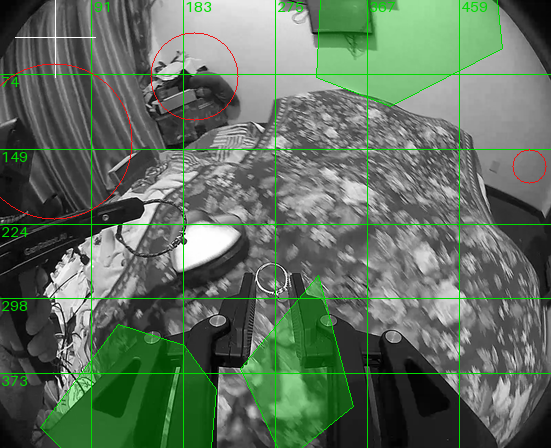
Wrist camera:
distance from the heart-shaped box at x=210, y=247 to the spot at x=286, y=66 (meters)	1.514
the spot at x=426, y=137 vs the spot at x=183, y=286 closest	spot at x=183, y=286
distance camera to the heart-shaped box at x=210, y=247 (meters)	0.244
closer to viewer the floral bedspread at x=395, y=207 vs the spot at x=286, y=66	floral bedspread at x=395, y=207
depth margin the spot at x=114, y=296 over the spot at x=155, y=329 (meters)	0.087
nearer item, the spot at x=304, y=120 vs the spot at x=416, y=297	spot at x=416, y=297
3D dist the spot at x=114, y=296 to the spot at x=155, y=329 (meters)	0.162
